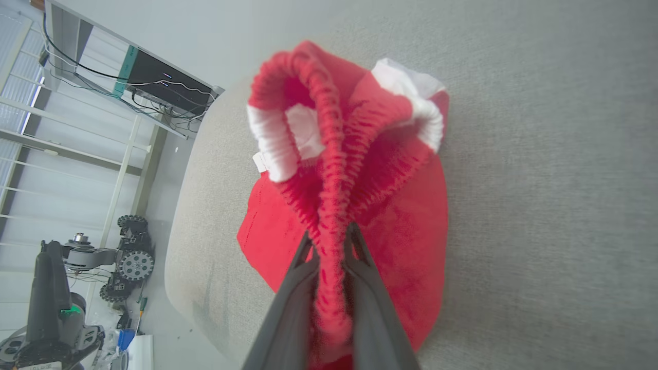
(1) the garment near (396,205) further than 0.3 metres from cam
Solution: no
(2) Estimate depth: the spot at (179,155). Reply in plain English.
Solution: About 1.871 metres.
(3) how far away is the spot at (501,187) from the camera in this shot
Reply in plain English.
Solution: I'd estimate 0.141 metres.
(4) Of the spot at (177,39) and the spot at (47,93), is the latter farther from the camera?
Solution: yes
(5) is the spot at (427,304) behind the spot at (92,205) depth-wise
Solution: no
